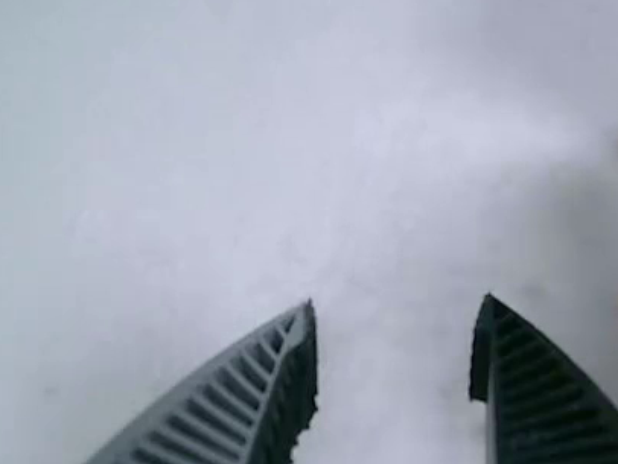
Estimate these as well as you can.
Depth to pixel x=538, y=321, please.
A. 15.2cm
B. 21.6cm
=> B
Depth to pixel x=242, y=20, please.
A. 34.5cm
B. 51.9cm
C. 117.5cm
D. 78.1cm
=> A
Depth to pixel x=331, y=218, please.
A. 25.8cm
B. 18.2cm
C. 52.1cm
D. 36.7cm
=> A
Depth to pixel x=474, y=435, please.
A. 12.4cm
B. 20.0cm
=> B
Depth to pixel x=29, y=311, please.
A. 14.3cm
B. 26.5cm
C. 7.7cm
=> B
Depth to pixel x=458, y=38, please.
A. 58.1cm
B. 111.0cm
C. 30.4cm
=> C
